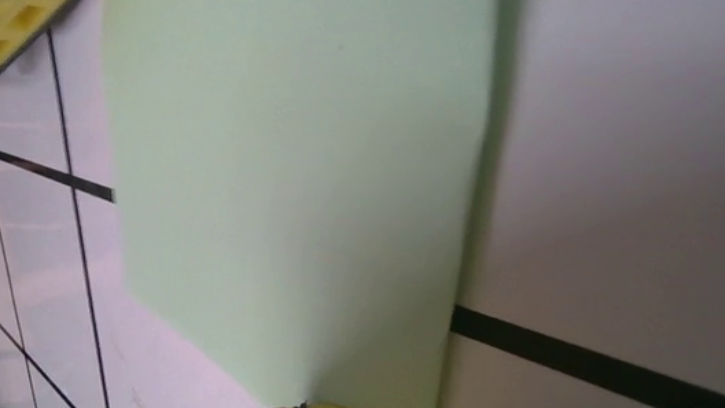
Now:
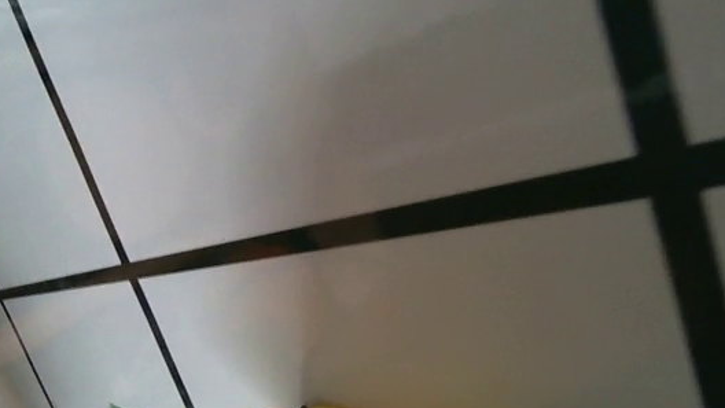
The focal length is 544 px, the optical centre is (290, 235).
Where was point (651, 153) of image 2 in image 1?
moved
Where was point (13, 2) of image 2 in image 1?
out of view
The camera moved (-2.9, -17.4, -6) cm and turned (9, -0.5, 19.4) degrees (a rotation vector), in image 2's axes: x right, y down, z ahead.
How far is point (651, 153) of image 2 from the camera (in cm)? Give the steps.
Match in image 1: it moved, so can't triangulate
Depth: about 4.7 cm
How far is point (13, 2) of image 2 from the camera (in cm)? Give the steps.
Match in image 1: out of view, so can't triangulate
Depth: about 10.8 cm
